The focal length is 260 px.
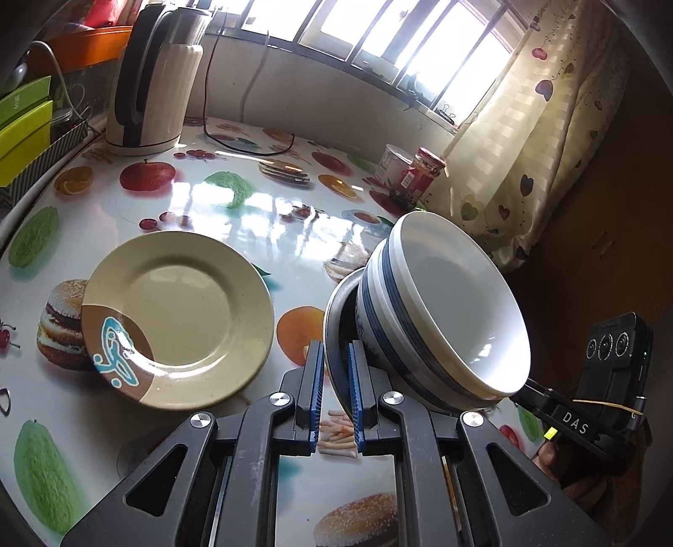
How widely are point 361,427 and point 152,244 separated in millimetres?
204

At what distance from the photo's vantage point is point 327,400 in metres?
0.198

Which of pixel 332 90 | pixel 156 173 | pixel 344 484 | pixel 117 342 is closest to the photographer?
pixel 117 342

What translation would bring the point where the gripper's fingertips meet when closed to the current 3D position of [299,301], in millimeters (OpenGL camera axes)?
(-34, 16, -119)

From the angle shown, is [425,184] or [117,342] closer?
[117,342]

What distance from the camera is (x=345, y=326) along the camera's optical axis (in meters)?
0.128

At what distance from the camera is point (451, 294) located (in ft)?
0.517

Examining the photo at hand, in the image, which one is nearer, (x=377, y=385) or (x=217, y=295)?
(x=377, y=385)

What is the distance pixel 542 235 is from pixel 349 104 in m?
0.938

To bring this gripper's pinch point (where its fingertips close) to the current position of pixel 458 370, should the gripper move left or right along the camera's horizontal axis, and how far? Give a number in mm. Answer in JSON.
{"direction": "right", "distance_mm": 46}

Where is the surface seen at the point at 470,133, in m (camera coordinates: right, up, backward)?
(0.371, 0.407, -0.549)

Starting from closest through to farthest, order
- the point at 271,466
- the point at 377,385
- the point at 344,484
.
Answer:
the point at 271,466, the point at 377,385, the point at 344,484

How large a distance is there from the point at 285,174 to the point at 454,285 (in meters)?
0.344

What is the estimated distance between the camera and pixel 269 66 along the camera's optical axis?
420 mm

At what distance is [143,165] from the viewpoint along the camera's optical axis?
0.264 m

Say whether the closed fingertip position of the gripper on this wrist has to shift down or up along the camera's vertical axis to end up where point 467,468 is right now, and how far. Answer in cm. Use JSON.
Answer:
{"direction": "down", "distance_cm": 1.8}

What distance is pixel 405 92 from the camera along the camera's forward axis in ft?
1.788

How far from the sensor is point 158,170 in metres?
0.272

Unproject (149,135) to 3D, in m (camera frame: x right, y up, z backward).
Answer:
(-0.273, 0.216, -0.260)

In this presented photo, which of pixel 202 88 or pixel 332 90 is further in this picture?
pixel 332 90

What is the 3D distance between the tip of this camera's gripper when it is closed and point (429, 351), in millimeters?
56

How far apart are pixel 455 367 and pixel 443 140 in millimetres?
808

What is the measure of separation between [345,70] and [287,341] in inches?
24.24

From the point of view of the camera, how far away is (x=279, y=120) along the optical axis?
53.5 centimetres

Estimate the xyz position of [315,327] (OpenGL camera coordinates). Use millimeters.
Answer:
(-18, -42, -240)

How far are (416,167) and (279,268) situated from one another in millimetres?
368

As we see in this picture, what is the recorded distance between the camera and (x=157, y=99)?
8.91 inches
